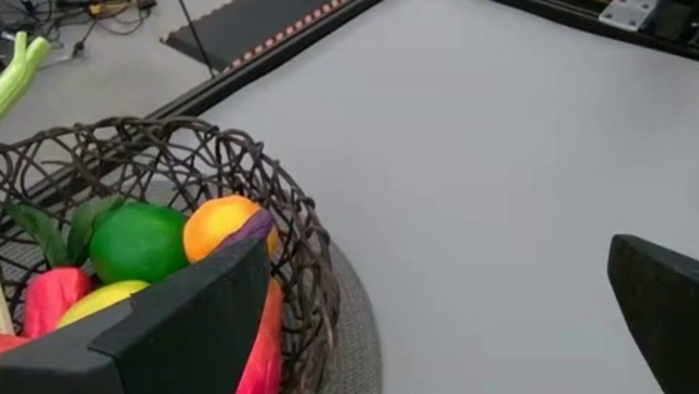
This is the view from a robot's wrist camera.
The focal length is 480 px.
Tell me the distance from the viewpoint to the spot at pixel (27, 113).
Approximately 1976 millimeters.
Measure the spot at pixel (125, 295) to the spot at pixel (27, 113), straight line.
Approximately 2056 millimeters.
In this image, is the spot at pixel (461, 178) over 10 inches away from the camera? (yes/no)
Yes.
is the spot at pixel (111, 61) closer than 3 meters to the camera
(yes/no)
Yes.
